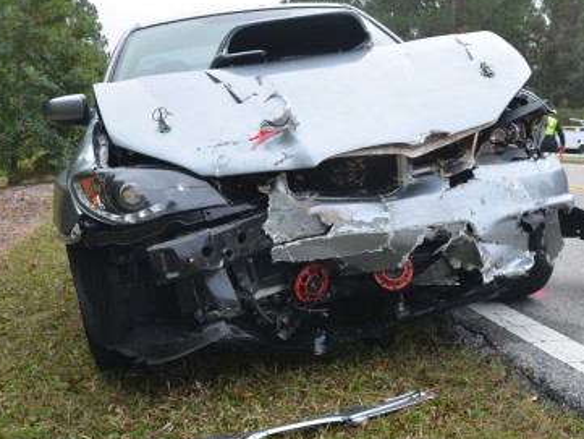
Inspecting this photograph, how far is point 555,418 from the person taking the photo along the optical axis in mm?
2798

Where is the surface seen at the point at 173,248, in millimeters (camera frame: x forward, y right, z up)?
(2817, -385, -94)

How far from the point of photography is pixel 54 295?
516cm

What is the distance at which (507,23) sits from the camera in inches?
2092

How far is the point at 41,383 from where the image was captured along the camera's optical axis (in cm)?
351

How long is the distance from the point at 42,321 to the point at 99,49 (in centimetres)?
1589

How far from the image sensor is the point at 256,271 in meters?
2.98

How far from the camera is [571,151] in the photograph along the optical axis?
4004cm

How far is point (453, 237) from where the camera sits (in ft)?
10.2

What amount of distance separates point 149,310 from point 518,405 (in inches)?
52.4

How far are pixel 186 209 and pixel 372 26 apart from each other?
7.71 ft

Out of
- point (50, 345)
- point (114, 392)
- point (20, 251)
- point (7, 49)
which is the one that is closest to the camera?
point (114, 392)

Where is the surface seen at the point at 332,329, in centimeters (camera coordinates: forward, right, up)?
(321, 15, -41)

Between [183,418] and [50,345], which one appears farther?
[50,345]

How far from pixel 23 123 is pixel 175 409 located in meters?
14.4

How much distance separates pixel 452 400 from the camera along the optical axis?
2.94m

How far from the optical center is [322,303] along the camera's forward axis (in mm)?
3113

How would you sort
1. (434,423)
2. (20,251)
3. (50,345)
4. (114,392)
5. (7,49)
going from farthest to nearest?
(7,49) → (20,251) → (50,345) → (114,392) → (434,423)

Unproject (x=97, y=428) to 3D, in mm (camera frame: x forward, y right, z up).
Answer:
(3002, -664, -716)

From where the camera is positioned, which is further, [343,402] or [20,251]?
[20,251]

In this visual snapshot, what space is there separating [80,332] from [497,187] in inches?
85.7

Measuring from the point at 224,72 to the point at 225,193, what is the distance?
0.90m
